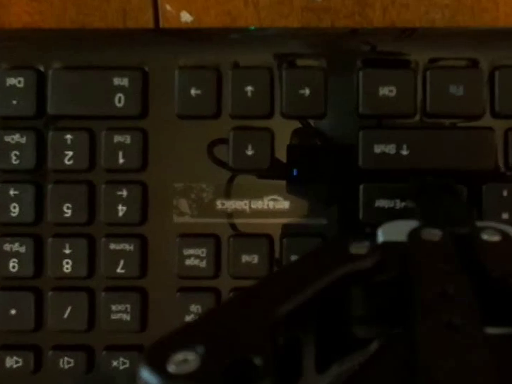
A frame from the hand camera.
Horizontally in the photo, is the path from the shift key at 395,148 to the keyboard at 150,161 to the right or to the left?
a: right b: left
b
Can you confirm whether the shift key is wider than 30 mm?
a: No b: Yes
a
